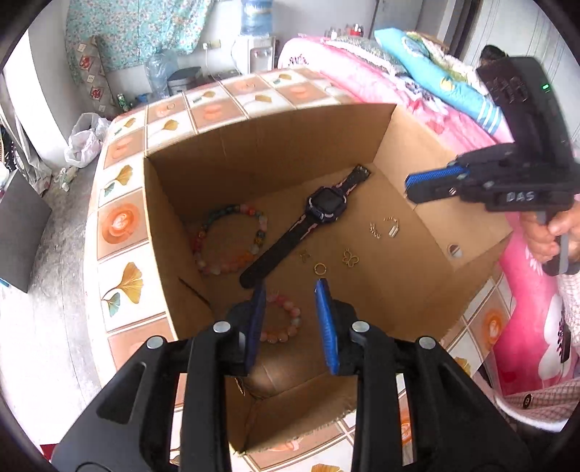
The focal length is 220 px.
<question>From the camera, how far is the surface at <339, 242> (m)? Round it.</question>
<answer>0.25 m</answer>
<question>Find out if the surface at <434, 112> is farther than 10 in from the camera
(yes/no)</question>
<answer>yes</answer>
